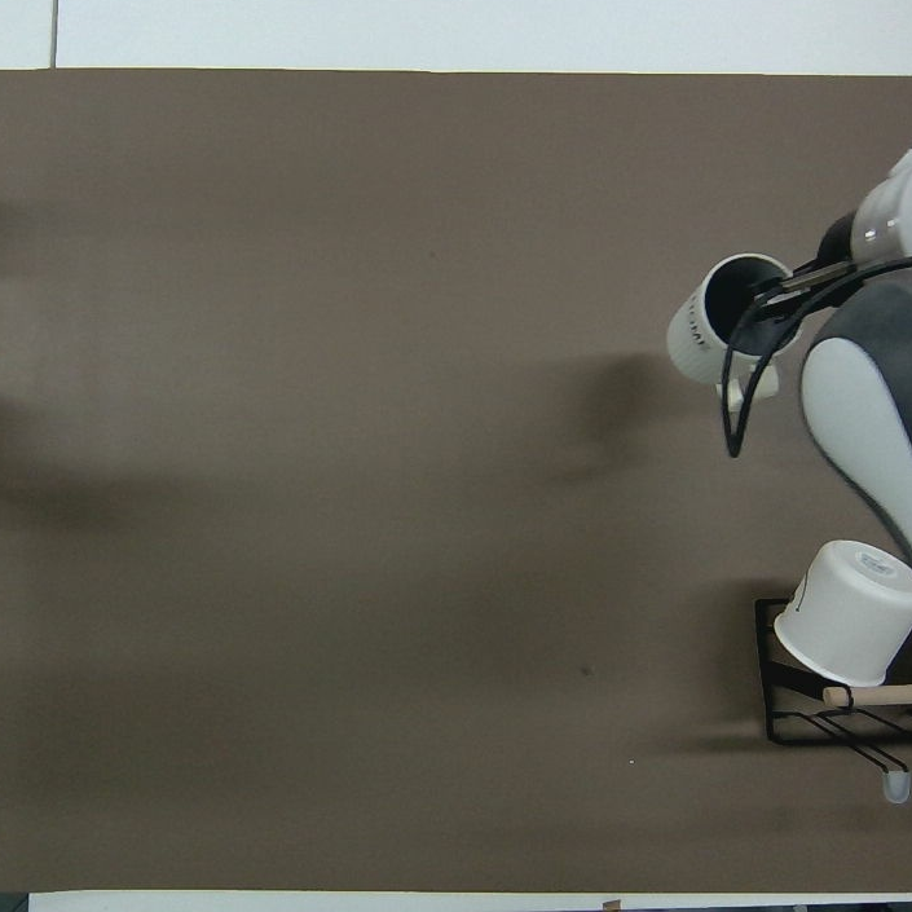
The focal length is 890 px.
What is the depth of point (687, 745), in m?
0.82
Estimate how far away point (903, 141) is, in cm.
88.5
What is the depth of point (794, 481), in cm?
84.9
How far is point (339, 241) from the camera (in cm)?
88.0
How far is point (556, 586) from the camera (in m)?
0.84
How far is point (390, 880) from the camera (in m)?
0.81
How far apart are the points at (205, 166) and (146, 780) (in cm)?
59.5
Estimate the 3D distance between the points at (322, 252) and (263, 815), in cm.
53.8
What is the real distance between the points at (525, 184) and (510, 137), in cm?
5.0
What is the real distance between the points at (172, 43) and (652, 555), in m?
0.70
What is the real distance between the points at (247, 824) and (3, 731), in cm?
24.1
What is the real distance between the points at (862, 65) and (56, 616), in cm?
96.8
